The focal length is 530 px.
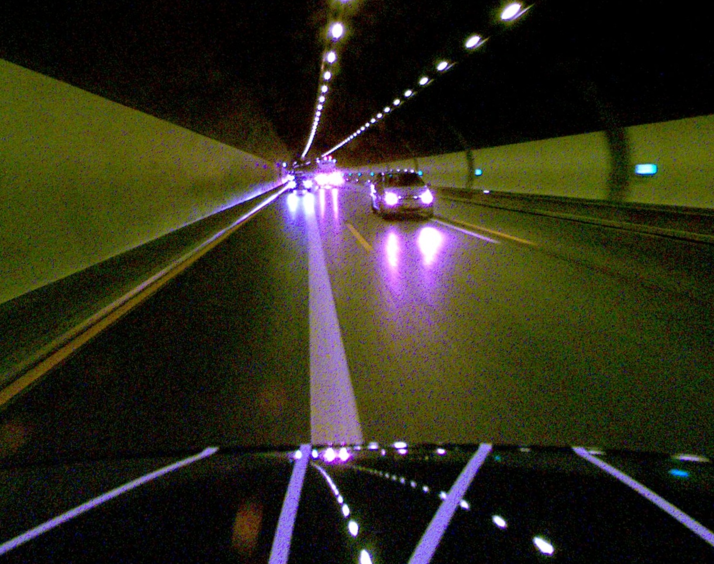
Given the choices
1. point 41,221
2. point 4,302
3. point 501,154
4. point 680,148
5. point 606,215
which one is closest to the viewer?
point 4,302

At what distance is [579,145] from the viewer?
83.4ft

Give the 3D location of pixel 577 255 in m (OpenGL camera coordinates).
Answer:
(3.81, 0.53, -9.81)

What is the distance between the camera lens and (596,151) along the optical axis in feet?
79.5

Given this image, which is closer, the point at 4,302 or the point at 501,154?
the point at 4,302

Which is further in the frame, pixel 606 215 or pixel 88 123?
pixel 606 215

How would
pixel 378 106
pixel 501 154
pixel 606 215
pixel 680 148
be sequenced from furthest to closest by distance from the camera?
pixel 378 106
pixel 501 154
pixel 680 148
pixel 606 215

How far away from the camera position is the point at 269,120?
3279 cm

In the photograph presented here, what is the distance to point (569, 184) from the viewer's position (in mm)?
26875

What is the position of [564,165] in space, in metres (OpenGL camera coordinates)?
(10.37, 5.97, -27.30)

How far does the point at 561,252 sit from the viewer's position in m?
10.2

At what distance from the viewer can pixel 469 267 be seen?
881 cm

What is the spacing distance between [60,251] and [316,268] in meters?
4.07

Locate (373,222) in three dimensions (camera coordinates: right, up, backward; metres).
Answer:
(0.47, 1.89, -16.60)

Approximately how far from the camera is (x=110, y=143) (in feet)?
32.0

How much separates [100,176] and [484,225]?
9.87 meters

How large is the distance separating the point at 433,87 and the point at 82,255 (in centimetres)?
3132

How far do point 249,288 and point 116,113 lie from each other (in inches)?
193

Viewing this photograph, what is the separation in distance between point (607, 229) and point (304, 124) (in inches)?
1850

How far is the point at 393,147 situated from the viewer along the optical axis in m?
70.7

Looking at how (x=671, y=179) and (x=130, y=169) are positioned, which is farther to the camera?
(x=671, y=179)

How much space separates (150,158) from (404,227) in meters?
7.03

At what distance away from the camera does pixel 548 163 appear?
28985 millimetres
